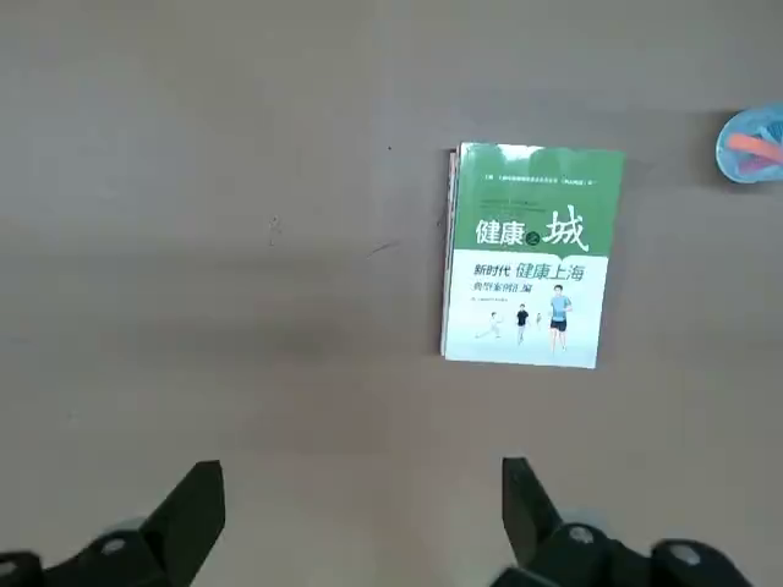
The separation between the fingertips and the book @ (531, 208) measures 41.4 centimeters.
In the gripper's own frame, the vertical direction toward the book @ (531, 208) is up.
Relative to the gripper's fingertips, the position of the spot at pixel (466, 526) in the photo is lower.
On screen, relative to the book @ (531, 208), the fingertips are lower.
